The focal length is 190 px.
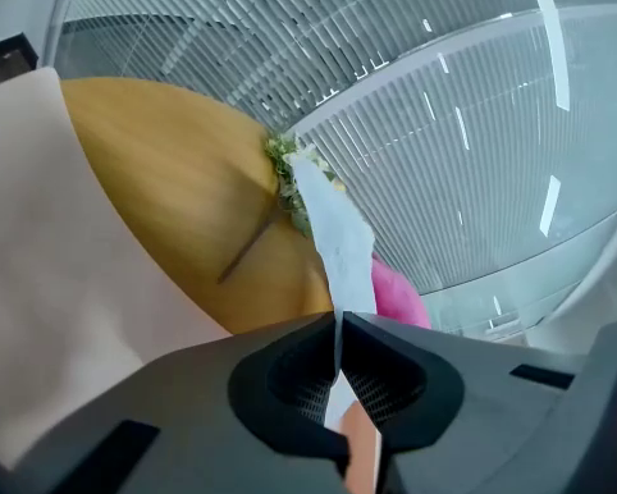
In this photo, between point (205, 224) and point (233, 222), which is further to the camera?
point (233, 222)

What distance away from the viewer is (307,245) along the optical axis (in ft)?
1.237

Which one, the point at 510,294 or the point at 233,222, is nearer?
the point at 233,222

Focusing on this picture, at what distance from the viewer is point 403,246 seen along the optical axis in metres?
0.777

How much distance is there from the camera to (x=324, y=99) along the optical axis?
40.5 cm

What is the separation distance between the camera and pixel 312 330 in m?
0.088

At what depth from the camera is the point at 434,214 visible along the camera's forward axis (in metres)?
0.619

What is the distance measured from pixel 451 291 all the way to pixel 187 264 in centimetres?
131.1

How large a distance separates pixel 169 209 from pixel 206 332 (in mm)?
132

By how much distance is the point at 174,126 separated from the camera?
20.5 centimetres

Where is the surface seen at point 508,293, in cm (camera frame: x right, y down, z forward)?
(143.0, 40.3, 97.0)

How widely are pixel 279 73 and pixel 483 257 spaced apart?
3.750ft

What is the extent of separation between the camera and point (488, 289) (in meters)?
0.947

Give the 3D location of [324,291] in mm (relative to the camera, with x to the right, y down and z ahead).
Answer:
(30, 87, 377)

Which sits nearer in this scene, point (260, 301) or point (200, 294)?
point (200, 294)

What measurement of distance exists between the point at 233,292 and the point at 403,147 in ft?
1.798

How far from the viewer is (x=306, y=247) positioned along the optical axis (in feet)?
1.223
